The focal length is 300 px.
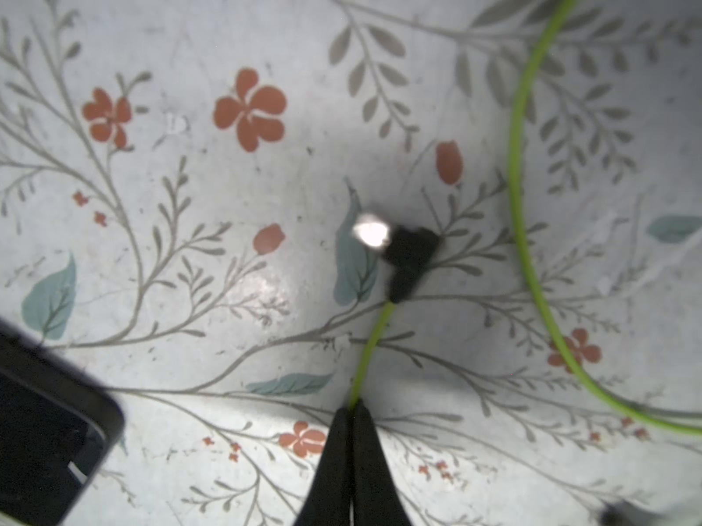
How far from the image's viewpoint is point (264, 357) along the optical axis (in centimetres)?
9.1

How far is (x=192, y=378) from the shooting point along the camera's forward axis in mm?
96

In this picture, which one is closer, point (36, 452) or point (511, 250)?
point (511, 250)

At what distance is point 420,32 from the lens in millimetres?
61

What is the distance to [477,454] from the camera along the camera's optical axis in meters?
0.097

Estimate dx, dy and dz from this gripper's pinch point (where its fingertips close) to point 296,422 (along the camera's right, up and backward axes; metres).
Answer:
(-0.020, 0.000, -0.003)

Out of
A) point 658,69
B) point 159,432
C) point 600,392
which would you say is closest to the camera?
point 658,69

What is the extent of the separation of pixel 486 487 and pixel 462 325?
0.061 m

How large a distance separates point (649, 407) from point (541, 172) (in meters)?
0.077

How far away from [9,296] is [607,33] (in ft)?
0.550

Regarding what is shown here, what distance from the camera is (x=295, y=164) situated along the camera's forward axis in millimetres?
72

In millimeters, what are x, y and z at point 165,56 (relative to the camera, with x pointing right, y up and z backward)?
(-42, 43, -67)

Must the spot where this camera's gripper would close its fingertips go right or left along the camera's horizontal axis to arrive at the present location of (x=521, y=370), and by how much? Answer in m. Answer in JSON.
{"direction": "right", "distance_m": 0.048}

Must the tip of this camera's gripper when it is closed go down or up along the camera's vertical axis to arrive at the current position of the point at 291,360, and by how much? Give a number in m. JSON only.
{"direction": "up", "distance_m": 0.022}

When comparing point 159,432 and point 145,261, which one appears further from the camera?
point 159,432

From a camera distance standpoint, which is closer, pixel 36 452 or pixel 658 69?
pixel 658 69

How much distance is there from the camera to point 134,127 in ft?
0.237

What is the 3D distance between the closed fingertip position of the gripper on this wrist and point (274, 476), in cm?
3.9

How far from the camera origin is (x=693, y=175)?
0.066 m

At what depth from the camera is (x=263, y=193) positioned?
0.075m

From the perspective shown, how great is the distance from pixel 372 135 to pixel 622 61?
5.4cm

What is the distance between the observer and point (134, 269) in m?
0.085

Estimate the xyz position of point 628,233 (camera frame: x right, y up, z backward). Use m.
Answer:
(0.068, 0.007, -0.071)

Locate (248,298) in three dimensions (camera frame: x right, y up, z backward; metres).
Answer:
(-0.029, -0.009, -0.085)

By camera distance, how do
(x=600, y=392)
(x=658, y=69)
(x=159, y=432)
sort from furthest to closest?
1. (x=159, y=432)
2. (x=600, y=392)
3. (x=658, y=69)

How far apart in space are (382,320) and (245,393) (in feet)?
0.167

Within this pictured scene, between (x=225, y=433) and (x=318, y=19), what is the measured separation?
0.116m
